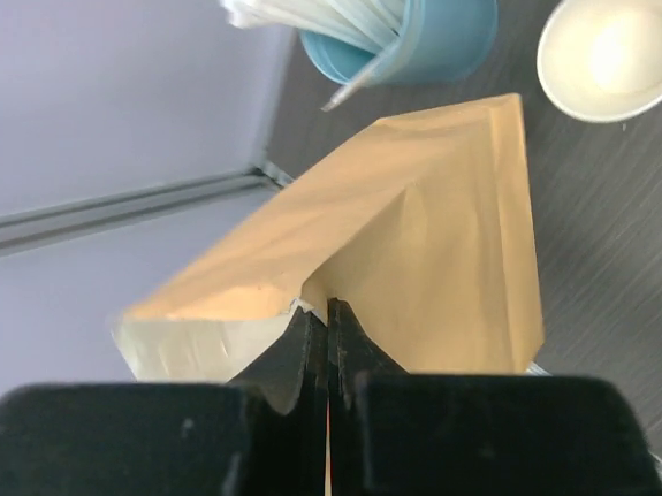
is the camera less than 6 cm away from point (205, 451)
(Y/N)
Y
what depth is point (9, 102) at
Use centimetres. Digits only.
42.7
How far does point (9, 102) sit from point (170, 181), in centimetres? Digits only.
22.1
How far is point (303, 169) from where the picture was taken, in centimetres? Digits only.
63.0
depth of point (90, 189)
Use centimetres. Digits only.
54.4
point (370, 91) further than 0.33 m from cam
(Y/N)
Y
